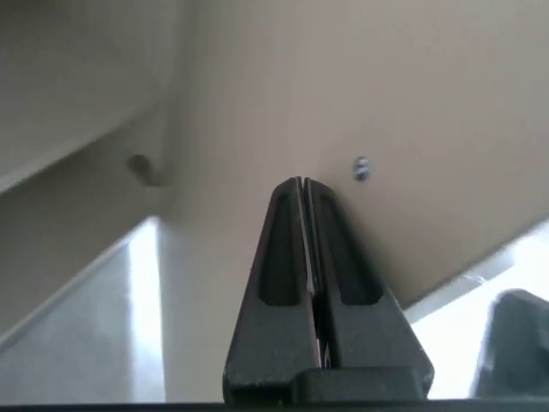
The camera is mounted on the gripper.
Along the viewing direction, how far away is pixel <64, 374>?
Around 0.611m

What depth does the camera see pixel <94, 364> at?
Around 0.636m

Camera distance of pixel <97, 371>?
Around 0.633m

What depth would a depth sensor at the camera report for pixel <28, 385>?
Around 0.577m

If I'm looking through this camera, how far away is pixel <104, 394>?
Around 0.626m

